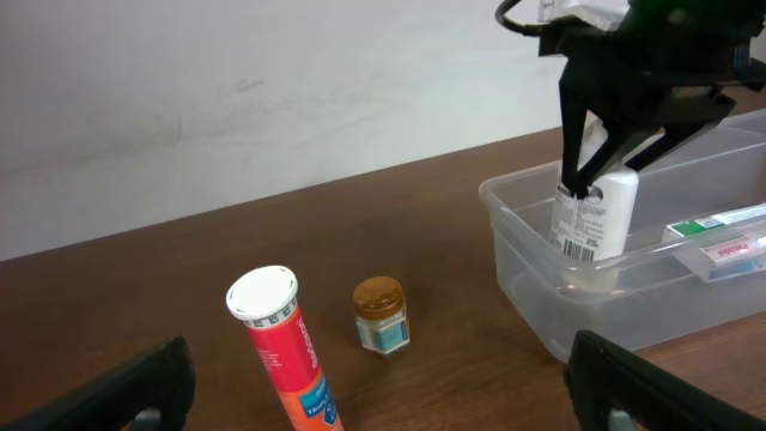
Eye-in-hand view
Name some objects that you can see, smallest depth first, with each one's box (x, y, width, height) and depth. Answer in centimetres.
- red tube with white cap: [226, 266, 118, 165]; 17.4 cm
- clear plastic bin: [480, 110, 286, 252]; 23.8 cm
- small jar with brown lid: [353, 277, 58, 79]; 28.7 cm

